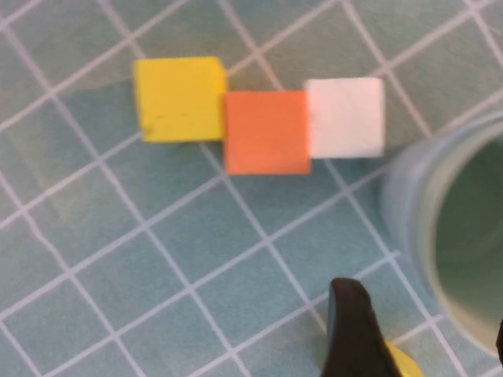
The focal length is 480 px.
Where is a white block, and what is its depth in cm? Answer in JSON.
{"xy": [346, 106], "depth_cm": 20.7}
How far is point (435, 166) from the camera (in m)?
0.147
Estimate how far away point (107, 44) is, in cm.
24.3
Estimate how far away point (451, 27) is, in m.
0.231
